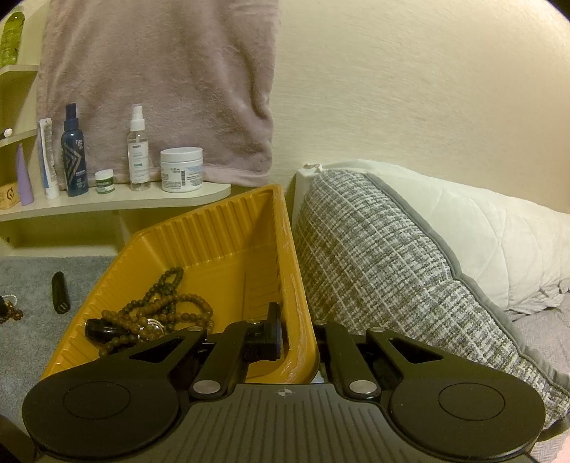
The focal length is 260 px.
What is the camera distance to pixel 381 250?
8.71 inches

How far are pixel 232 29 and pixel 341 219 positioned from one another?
32.3 cm

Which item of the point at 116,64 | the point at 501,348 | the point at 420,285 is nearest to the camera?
the point at 501,348

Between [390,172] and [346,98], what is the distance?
173mm

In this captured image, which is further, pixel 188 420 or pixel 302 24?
pixel 302 24

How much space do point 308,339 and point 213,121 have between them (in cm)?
36.5

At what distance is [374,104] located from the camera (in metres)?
0.434

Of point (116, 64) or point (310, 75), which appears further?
point (310, 75)

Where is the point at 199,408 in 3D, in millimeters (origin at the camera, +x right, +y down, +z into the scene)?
(-18, 35, 47)

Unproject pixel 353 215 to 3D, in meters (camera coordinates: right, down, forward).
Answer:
(0.069, -0.029, 0.255)

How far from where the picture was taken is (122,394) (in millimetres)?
45

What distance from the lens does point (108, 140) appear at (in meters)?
0.335

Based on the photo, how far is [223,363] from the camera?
64 millimetres

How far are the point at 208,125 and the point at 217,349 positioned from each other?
370 mm

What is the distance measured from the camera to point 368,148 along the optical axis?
1.553 feet

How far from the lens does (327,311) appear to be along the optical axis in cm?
24.5

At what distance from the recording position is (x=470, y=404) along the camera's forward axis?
40 millimetres

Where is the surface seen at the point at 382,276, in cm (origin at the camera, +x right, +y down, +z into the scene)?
(8.2, 2.7, 20.9)

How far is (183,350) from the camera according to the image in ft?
0.225

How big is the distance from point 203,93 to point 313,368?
38.7cm

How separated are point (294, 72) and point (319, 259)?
330 millimetres

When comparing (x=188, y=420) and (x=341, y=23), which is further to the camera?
(x=341, y=23)

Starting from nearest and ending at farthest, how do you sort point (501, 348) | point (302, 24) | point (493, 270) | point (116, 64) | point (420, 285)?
point (501, 348)
point (420, 285)
point (116, 64)
point (302, 24)
point (493, 270)
